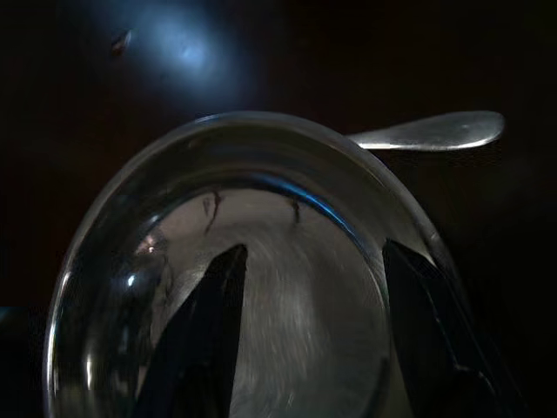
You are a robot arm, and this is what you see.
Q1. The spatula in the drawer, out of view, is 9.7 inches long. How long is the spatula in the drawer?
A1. The spatula in the drawer is 9.7 inches long.

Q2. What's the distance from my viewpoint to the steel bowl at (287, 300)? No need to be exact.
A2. Close to 6 inches.

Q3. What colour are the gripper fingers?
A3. Black

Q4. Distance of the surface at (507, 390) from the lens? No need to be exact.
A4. 2 inches, roughly.

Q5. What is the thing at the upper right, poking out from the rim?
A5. A metal utensil handle

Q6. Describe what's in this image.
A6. A shiny metal bowl sits on a dark surface with a metal utensil handle sticking out beside it, and two dark gripper fingers reach in from the bottom.

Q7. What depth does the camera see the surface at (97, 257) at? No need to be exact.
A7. Roughly 7 inches.

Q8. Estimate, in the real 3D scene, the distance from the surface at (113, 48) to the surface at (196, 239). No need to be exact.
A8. Estimated: 9 inches.

